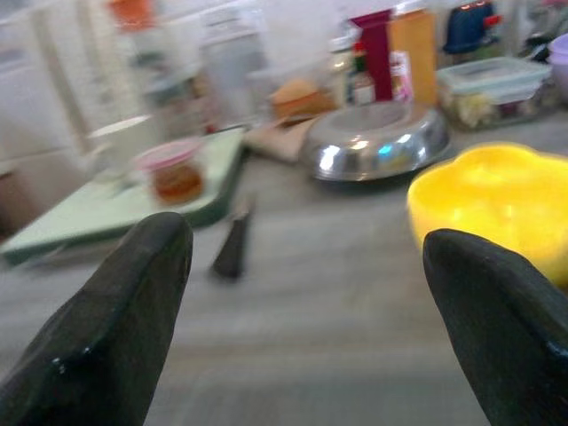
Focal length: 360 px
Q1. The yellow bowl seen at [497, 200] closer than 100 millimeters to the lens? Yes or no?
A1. no

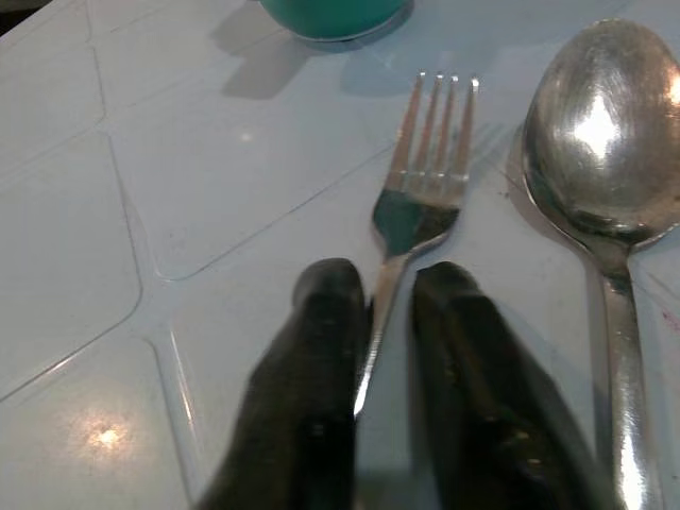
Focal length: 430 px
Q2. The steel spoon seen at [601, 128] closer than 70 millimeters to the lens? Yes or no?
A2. no

